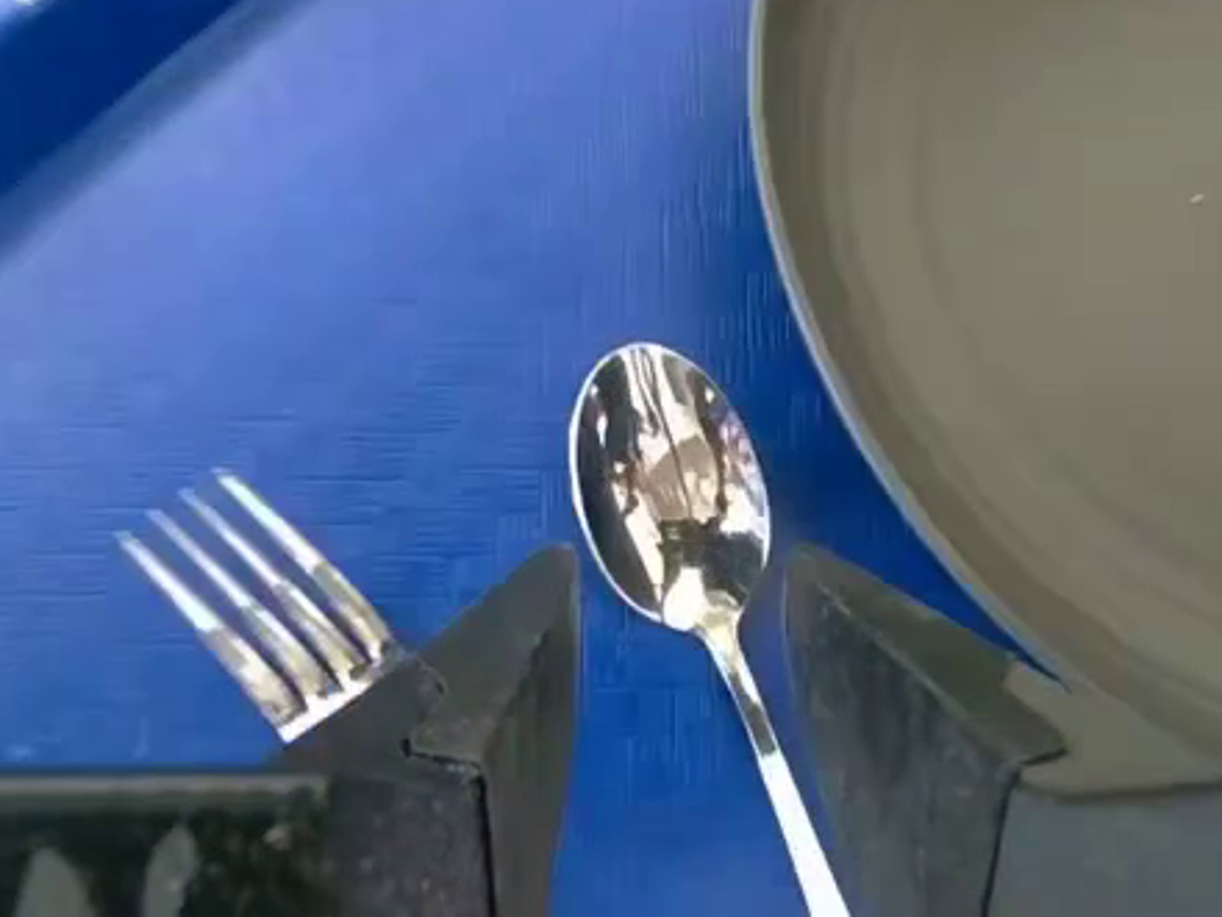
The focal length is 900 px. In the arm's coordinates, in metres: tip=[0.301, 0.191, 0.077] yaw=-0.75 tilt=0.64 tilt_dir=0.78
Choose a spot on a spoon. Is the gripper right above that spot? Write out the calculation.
Spoon: pixel (673, 484)
Spot straight below the gripper: (645, 626)
Offset right in the picture ~ 0.006 m
Offset up in the picture ~ 0.026 m
Picture right, in the arm's axes = (cos(yaw), sin(yaw)) = (cos(-0.75), sin(-0.75)) = (0.732, -0.682)
Picture up, in the arm's axes = (-sin(yaw), cos(yaw)) = (0.682, 0.732)
Move = offset right * picture right + offset up * picture up = 0.006 * (0.732, -0.682) + 0.026 * (0.682, 0.732) = (0.022, 0.015) m
Goal = tip + move = (0.301, 0.191) + (0.022, 0.015) = (0.323, 0.206) m
Length of the move = sqrt(0.022**2 + 0.015**2) = 0.027 m
Lined up (within 0.02 m)? 0.027 >= 0.02, so no
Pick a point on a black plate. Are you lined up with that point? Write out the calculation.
Black plate: pixel (1151, 334)
Spot straight below the gripper: (645, 626)
Offset right in the picture ~ 0.113 m
Offset up in the picture ~ 0.061 m
Picture right, in the arm's axes = (cos(yaw), sin(yaw)) = (cos(-0.75), sin(-0.75)) = (0.732, -0.682)
Picture up, in the arm's axes = (-sin(yaw), cos(yaw)) = (0.682, 0.732)
Move = offset right * picture right + offset up * picture up = 0.113 * (0.732, -0.682) + 0.061 * (0.682, 0.732) = (0.124, -0.032) m
Goal = tip + move = (0.301, 0.191) + (0.124, -0.032) = (0.425, 0.159) m
Length of the move = sqrt(0.124**2 + (-0.032)**2) = 0.128 m
Lined up (within 0.02 m)? 0.128 >= 0.02, so no
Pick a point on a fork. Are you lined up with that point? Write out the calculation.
Fork: pixel (309, 684)
Spot straight below the gripper: (645, 626)
Offset right in the picture ~ -0.068 m
Offset up in the picture ~ -0.011 m
Picture right, in the arm's axes = (cos(yaw), sin(yaw)) = (cos(-0.75), sin(-0.75)) = (0.732, -0.682)
Picture up, in the arm's axes = (-sin(yaw), cos(yaw)) = (0.682, 0.732)
Move = offset right * picture right + offset up * picture up = -0.068 * (0.732, -0.682) + (-0.011) * (0.682, 0.732) = (-0.057, 0.038) m
Goal = tip + move = (0.301, 0.191) + (-0.057, 0.038) = (0.244, 0.229) m
Length of the move = sqrt((-0.057)**2 + 0.038**2) = 0.069 m
Lined up (within 0.02 m)? 0.069 >= 0.02, so no
